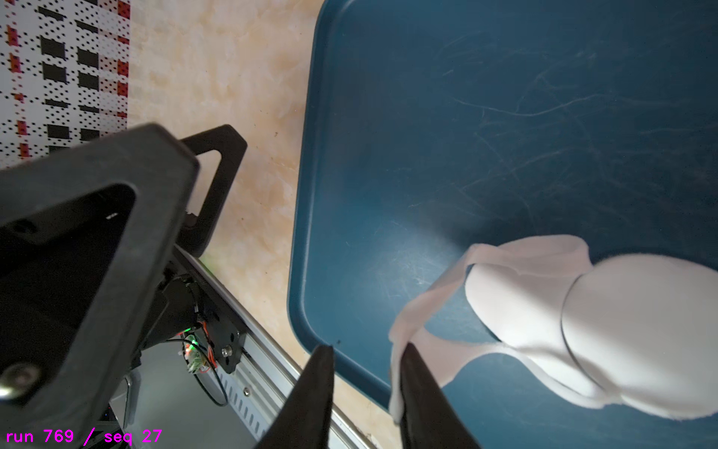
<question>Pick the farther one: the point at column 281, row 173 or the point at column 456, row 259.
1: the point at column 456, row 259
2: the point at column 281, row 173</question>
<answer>2</answer>
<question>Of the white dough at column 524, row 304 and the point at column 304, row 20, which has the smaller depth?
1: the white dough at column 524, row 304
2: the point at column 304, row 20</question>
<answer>1</answer>
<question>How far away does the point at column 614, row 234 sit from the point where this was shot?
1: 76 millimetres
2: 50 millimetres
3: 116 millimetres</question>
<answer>3</answer>
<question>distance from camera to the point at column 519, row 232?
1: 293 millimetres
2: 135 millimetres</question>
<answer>2</answer>
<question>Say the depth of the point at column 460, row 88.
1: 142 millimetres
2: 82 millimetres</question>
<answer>1</answer>
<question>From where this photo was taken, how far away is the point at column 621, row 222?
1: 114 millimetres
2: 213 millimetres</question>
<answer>1</answer>
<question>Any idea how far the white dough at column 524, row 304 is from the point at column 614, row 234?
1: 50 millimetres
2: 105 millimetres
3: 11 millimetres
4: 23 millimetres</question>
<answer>1</answer>
